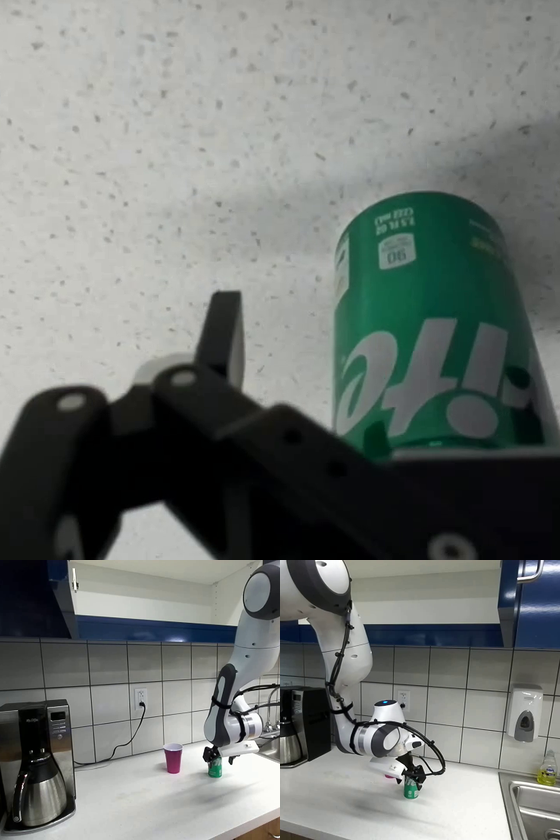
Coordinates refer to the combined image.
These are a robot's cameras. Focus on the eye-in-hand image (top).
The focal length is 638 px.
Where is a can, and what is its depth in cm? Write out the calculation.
Location: (432, 286)
Edges: (333, 330), (527, 316)
Size in the image = sqrt((527 - 333)**2 + (330 - 316)**2) = 195 px
Physical size ~ 5.6 cm
Depth = focal length * physical size / size in the image = 638 * 5.6 / 195 = 18.3 cm
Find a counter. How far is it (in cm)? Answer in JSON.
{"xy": [36, 151], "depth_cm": 21.3}
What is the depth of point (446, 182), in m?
0.208
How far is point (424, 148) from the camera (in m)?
0.201
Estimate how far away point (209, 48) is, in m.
0.185
